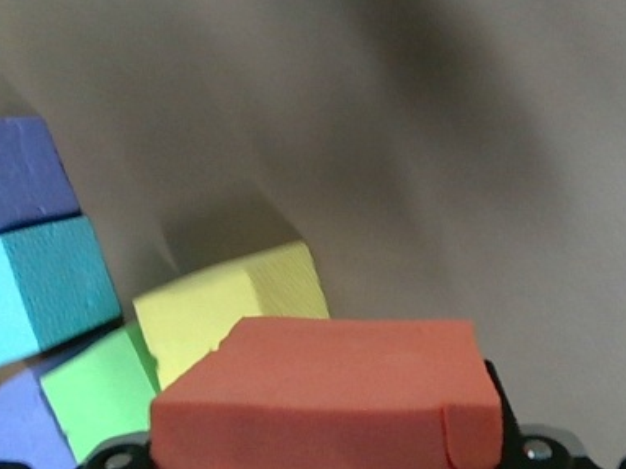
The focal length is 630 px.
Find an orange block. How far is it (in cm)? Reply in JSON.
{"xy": [313, 433], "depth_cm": 10.5}
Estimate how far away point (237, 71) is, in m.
0.324
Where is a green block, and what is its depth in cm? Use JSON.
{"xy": [102, 391], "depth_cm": 28.0}
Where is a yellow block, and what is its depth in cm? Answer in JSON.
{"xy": [185, 317], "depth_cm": 25.9}
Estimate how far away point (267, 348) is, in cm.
13.8
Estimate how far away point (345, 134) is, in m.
0.308
